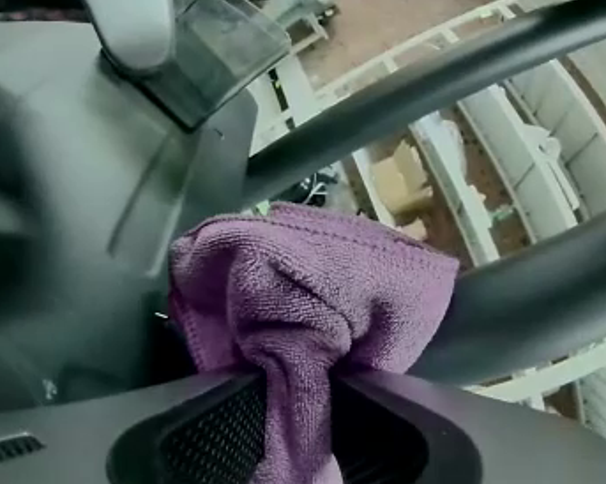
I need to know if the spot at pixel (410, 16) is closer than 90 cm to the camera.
no
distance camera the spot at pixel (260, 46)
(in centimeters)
15 cm
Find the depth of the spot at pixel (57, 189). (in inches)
4 in
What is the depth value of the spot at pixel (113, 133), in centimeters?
14 cm
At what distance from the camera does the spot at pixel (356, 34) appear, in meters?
2.29 m
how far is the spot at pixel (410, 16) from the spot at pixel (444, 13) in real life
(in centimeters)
33 cm
